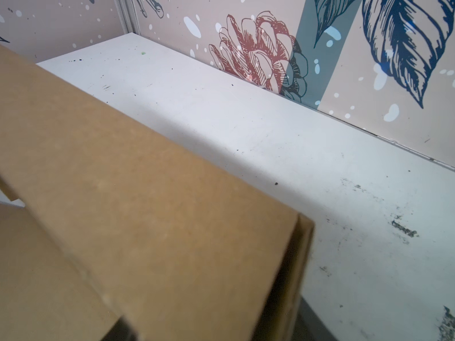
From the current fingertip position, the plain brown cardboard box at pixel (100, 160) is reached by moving 2 inches left, 2 inches up and 1 inch forward.
